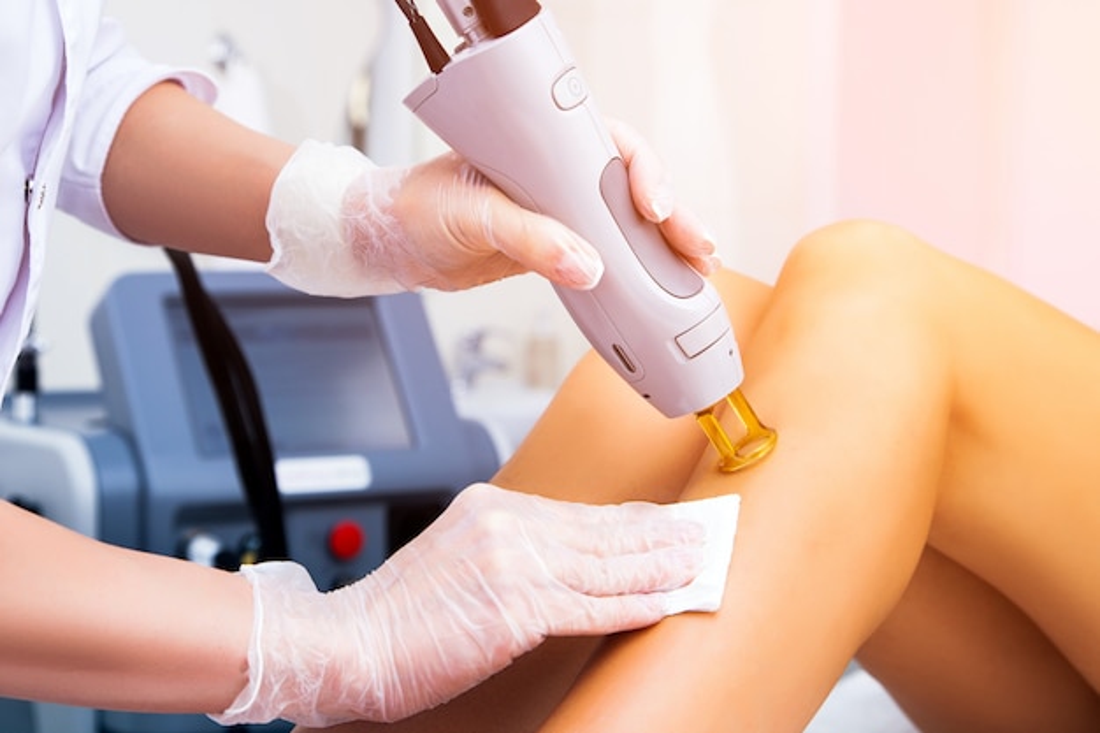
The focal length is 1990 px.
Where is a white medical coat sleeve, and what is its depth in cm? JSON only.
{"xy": [108, 116], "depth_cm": 101.3}
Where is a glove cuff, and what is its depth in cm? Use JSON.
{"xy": [264, 626], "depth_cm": 81.0}
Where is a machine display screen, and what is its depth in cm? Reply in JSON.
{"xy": [301, 375], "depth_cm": 148.6}
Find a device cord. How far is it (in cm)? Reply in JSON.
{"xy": [236, 405], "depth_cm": 127.4}
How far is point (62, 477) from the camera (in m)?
1.32
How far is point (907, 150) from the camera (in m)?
1.63
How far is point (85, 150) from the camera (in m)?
1.02
